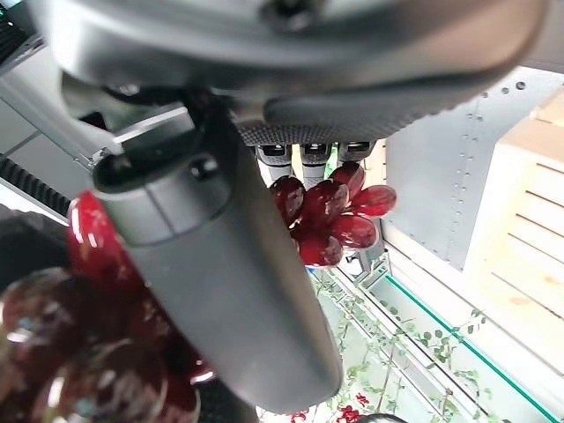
The range from the camera to the surface at (175, 352) is 7 cm.
Measured from the camera, the surface at (43, 334) is 6 cm away.
The distance between the lens and the surface at (104, 291) is 6 cm.
The camera's distance to the surface at (116, 279) comes out to 7 cm.
The surface at (214, 147) appears at a camera distance of 5 cm.
The estimated distance from the surface at (43, 334) to the surface at (214, 147) is 5 cm.
